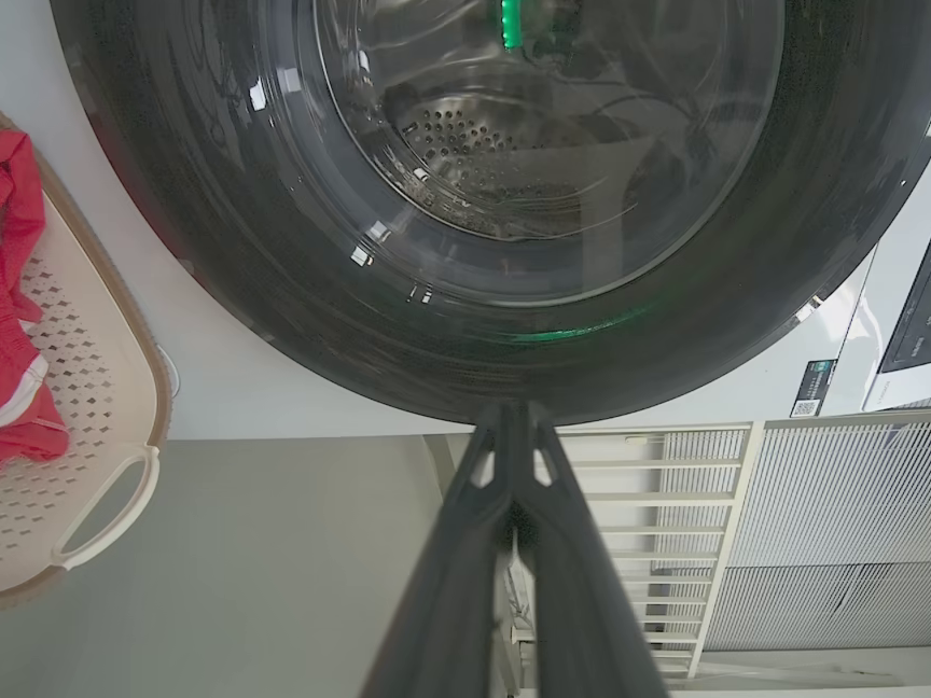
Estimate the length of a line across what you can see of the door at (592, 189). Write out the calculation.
Real span ≈ 47.1 cm
Opposite edges: (133, 189), (909, 189)
Span in pixels = 909 - 133 = 776 px
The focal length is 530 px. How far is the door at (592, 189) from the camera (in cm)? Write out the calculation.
Distance from the camera = focal length * real span / span in pixels = 530 * 47.1 / 776 = 32.2 cm
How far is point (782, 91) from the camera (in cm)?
30.1
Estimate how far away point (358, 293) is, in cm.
39.7
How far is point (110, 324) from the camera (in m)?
0.408
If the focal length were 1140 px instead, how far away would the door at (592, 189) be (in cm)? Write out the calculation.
Distance from the camera = focal length * real span / span in pixels = 1140 * 47.1 / 776 = 69.2 cm
